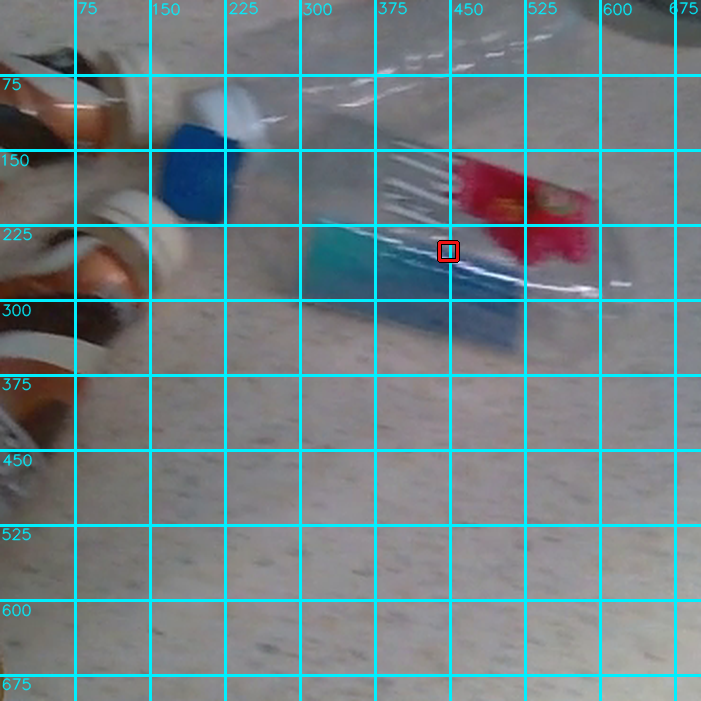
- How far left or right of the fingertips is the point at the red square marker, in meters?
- right 0.026 m
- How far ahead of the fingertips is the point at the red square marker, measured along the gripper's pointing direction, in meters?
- around 0.164 m
